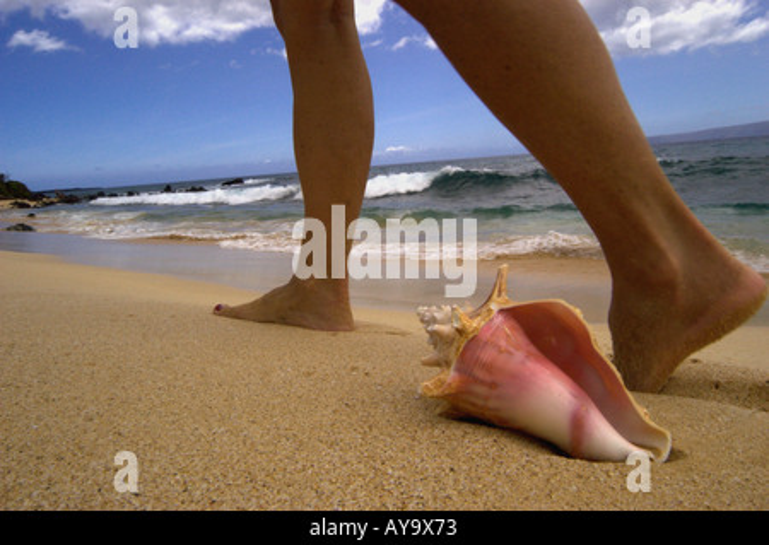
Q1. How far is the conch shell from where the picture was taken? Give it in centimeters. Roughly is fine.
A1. Its depth is about 48 cm.

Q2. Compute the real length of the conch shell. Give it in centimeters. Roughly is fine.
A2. Around 19 cm long.

